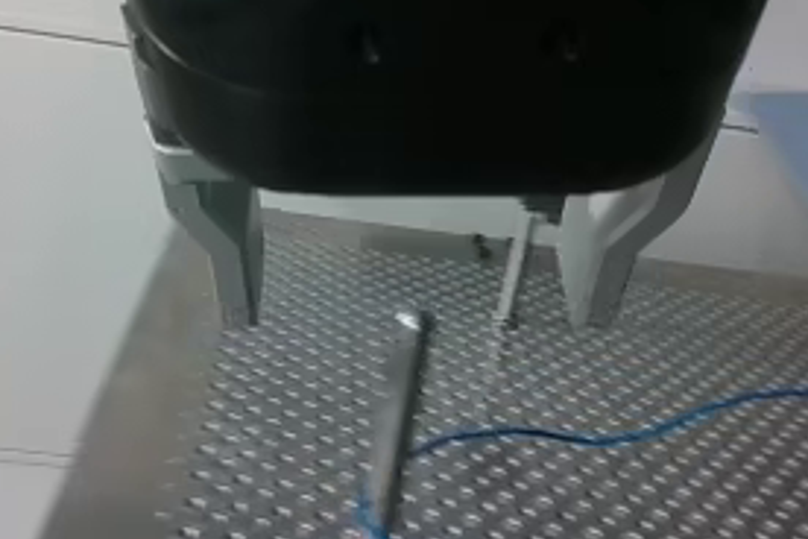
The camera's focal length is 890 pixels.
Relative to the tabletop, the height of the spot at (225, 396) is 0 mm.
